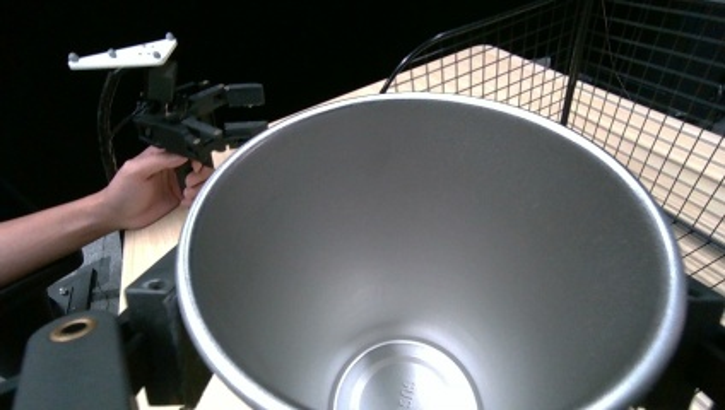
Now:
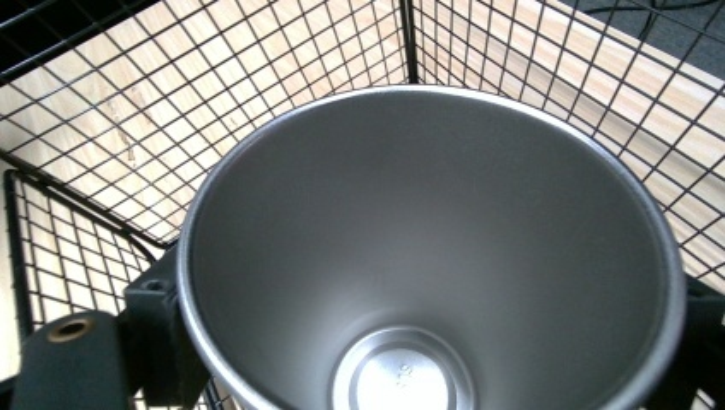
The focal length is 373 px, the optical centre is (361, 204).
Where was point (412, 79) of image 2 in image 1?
hidden
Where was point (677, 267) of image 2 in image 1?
on the gripper
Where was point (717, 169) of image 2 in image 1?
out of view
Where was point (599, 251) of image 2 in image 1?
on the gripper
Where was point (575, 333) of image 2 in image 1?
on the gripper
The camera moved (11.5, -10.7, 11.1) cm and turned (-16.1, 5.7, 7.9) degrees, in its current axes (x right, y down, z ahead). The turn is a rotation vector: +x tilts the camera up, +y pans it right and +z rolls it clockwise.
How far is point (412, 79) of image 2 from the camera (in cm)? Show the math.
In image 1: hidden, so can't triangulate
Depth ≈ 25.4 cm
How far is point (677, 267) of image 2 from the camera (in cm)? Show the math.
In image 1: it moves with the camera, so can't triangulate
Depth ≈ 6.0 cm
